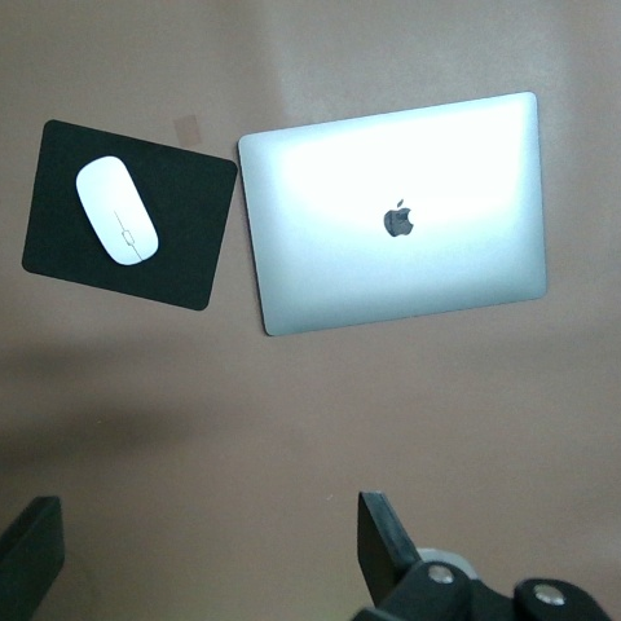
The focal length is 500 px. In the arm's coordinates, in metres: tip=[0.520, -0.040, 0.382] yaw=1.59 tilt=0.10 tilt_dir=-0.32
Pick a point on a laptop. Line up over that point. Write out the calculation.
Laptop: pixel (397, 214)
Spot straight below the gripper: (247, 308)
Gap right in the picture ≈ 0.158 m
Gap up in the picture ≈ 0.098 m
Picture right, in the arm's axes = (cos(yaw), sin(yaw)) = (cos(1.59), sin(1.59)) = (-0.019, 1.000)
Picture up, in the arm's axes = (-sin(yaw), cos(yaw)) = (-1.000, -0.019)
Move = gap right * picture right + gap up * picture up = 0.158 * (-0.019, 1.000) + 0.098 * (-1.000, -0.019) = (-0.101, 0.156) m
Target = tip + move = (0.520, -0.040) + (-0.101, 0.156) = (0.419, 0.116) m
Length of the move = sqrt((-0.101)^2 + 0.156^2) = 0.186 m
Already lined up (within 0.02 m)? 0.186 >= 0.02, so no
